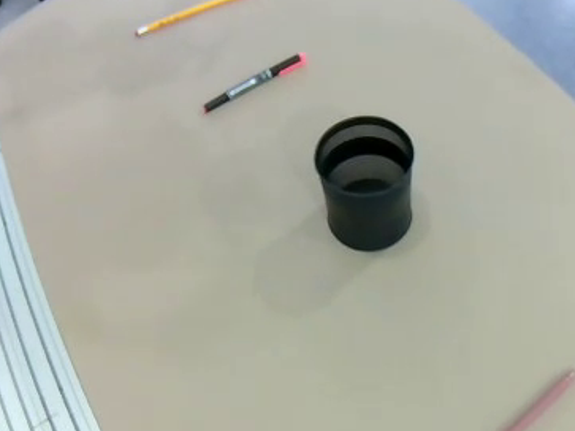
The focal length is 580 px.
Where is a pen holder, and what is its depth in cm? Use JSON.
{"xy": [365, 152], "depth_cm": 50.9}
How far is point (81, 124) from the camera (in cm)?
63.4
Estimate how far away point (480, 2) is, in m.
2.023
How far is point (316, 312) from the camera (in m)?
0.517
